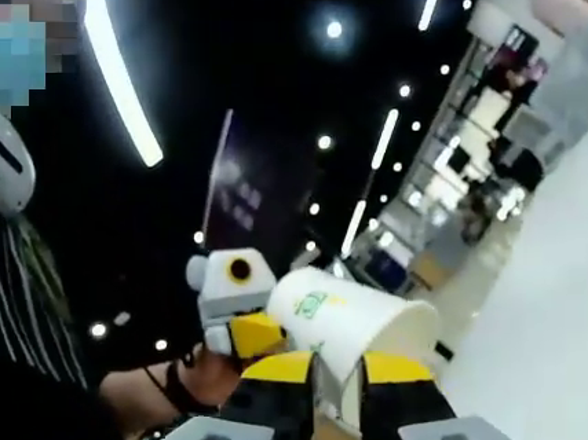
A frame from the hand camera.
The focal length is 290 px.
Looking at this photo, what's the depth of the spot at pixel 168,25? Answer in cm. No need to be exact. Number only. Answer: 156
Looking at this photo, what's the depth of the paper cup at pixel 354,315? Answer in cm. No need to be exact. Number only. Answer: 12
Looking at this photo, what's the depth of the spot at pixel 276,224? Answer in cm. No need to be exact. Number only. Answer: 78
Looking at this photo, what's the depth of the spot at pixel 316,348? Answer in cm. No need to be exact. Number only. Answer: 13
